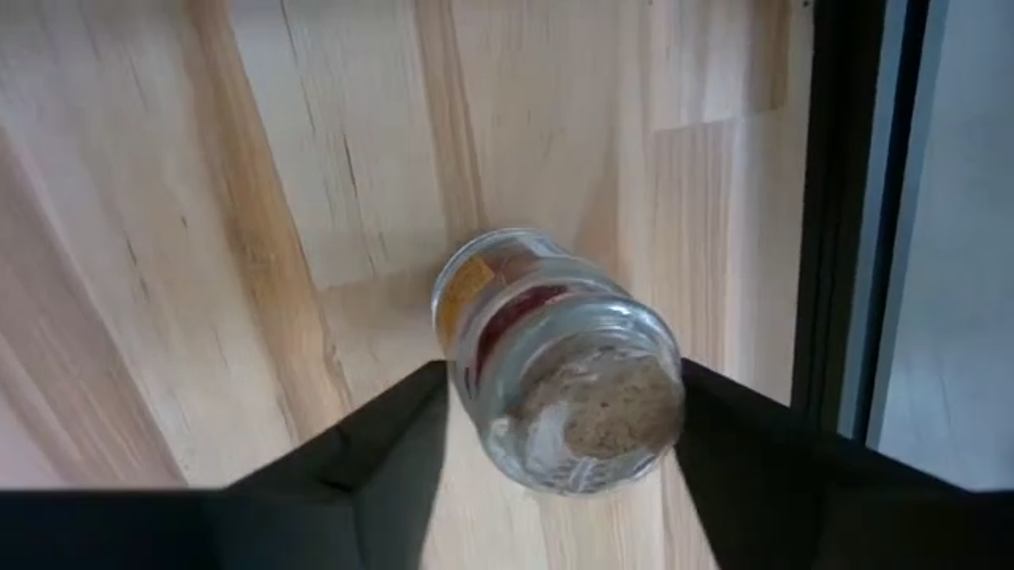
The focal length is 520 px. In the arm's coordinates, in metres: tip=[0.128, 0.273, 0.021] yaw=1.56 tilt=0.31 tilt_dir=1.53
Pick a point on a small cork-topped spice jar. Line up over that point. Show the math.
Small cork-topped spice jar: at (561, 350)
Spot straight below the gripper: (558, 379)
Gap right in the picture ≈ -0.009 m
Gap up in the picture ≈ 0.019 m
Picture right, in the arm's axes = (cos(yaw), sin(yaw)) = (cos(1.56), sin(1.56)) = (0.011, 1.000)
Picture up, in the arm's axes = (-sin(yaw), cos(yaw)) = (-1.000, 0.011)
Move = gap right × picture right + gap up × picture up = -0.009 × (0.011, 1.000) + 0.019 × (-1.000, 0.011) = (-0.019, -0.009) m
Goal = tip + move = (0.128, 0.273) + (-0.019, -0.009) = (0.109, 0.264) m
Distance to move = √((-0.019)² + (-0.009)²) = 0.021 m
Lined up to begin with (within 0.02 m)? 0.021 ≥ 0.02, so no
